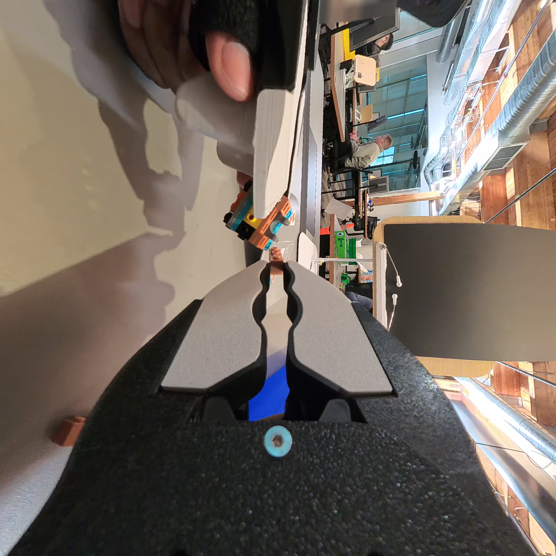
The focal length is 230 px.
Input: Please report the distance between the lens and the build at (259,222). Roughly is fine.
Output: Roughly 14 centimeters.
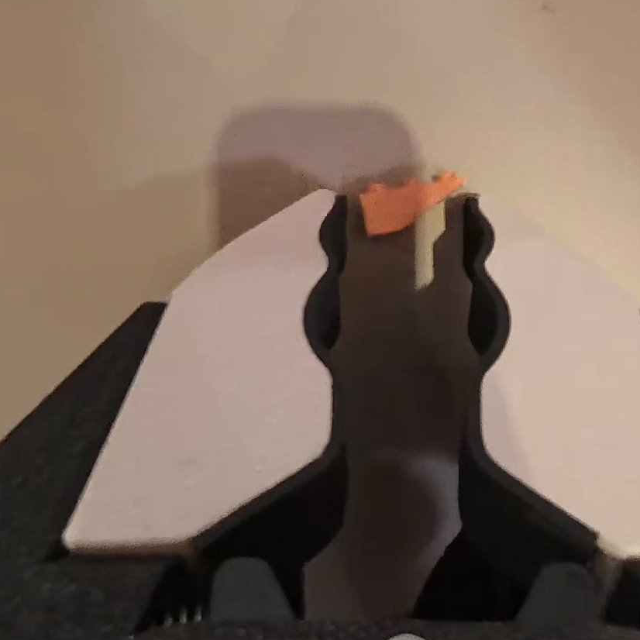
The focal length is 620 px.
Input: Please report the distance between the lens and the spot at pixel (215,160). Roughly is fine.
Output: Roughly 15 centimeters.
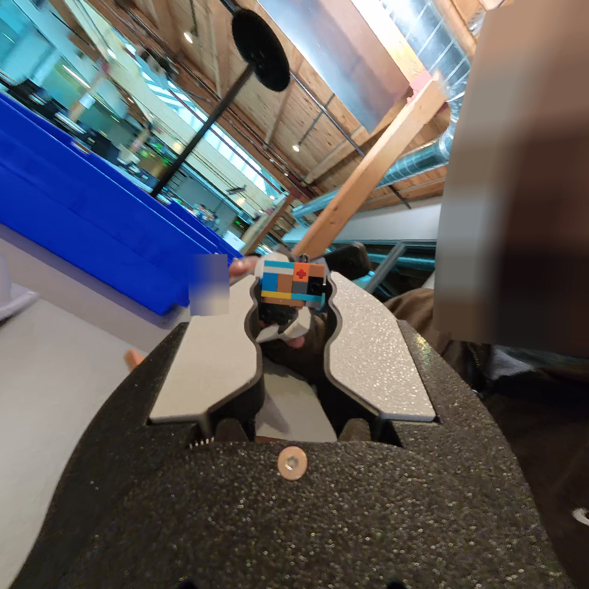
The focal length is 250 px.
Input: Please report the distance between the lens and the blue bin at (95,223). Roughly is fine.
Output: Roughly 27 centimeters.
